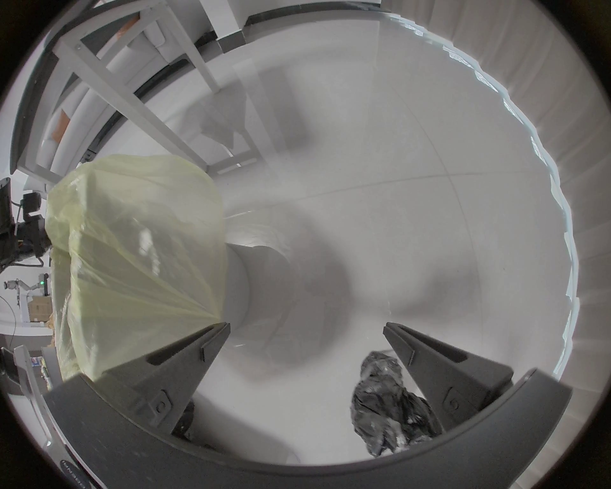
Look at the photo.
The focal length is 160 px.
**Depth reading at pixel column 325, row 222?
1. 0.266m
2. 0.136m**
1

**Check which of pixel column 397, row 273 and pixel column 202, row 125 is farther from the camera.
1. pixel column 397, row 273
2. pixel column 202, row 125**
2

**distance from pixel column 397, row 273 to pixel column 239, row 139?
1. 0.423m
2. 0.089m
3. 0.194m
4. 0.924m**
1

**how far is it pixel column 436, row 216 to pixel column 325, row 222
1. 0.198m
2. 0.303m**
1

**Checking: how far is pixel column 239, row 139 from my camera right now?
1. 0.328m
2. 0.715m**
1

